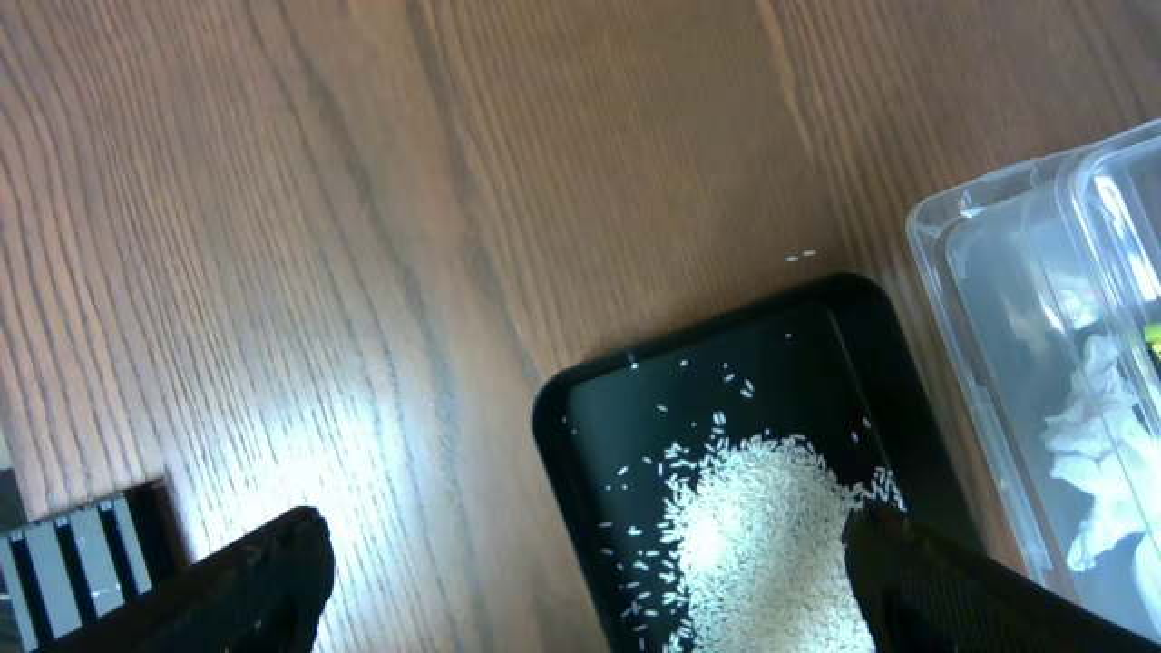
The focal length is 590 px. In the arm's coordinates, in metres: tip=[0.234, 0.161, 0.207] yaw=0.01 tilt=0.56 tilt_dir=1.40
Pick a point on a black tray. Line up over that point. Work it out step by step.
Black tray: at (817, 345)
Where the gripper would land: (537, 430)
Offset right in the image ≈ 0.152 m
Offset up in the image ≈ 0.045 m
Image right, in the arm's axes = (cos(yaw), sin(yaw)) = (cos(0.01), sin(0.01)) = (1.000, 0.010)
Image up, in the arm's axes = (-sin(yaw), cos(yaw)) = (-0.010, 1.000)
Move = offset right × image right + offset up × image up = 0.152 × (1.000, 0.010) + 0.045 × (-0.010, 1.000) = (0.152, 0.047) m
New position = tip + move = (0.234, 0.161) + (0.152, 0.047) = (0.386, 0.208) m
Distance to move = √(0.152² + 0.047²) = 0.159 m
Already lined up (within 0.02 m)? 0.159 ≥ 0.02, so no
